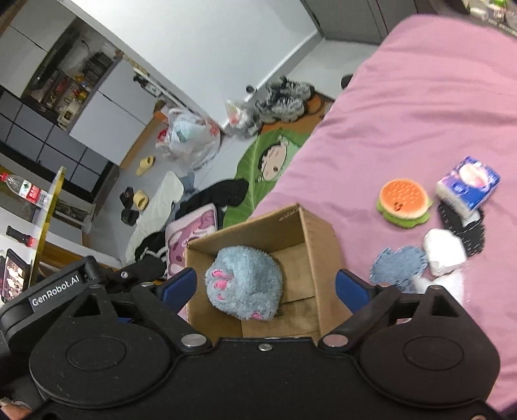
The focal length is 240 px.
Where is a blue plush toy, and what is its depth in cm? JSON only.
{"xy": [244, 282], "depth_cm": 25.6}
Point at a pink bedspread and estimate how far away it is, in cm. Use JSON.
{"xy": [403, 106], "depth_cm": 28.3}
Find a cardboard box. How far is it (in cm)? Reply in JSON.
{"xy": [317, 232], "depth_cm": 22.5}
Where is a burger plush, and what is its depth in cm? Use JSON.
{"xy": [403, 202], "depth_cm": 22.9}
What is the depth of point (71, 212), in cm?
208.1
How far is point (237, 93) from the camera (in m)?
1.176
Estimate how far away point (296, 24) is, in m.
1.096
